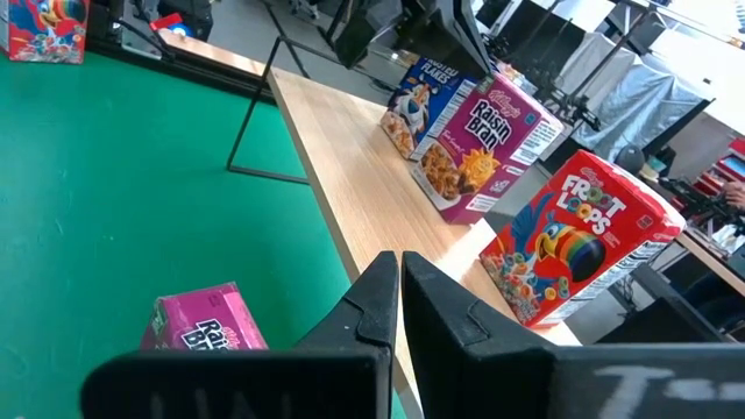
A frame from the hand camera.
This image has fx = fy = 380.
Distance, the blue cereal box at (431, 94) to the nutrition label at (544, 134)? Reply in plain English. Straight-line distance, the blue cereal box at (431, 94) to the nutrition label at (544, 134): 12.6 cm.
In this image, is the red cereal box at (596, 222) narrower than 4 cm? no
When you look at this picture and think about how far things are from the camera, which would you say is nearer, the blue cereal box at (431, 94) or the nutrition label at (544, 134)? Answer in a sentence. Between the blue cereal box at (431, 94) and the nutrition label at (544, 134), the one closer to the camera is the nutrition label.
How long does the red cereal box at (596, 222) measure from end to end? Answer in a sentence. Based on the photo, the length of the red cereal box at (596, 222) is estimated at 12.3 cm.
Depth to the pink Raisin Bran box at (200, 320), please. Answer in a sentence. The depth at the pink Raisin Bran box at (200, 320) is 18.4 cm.
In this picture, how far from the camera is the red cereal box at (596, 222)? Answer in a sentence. Looking through the camera, the red cereal box at (596, 222) is about 25.1 cm away.
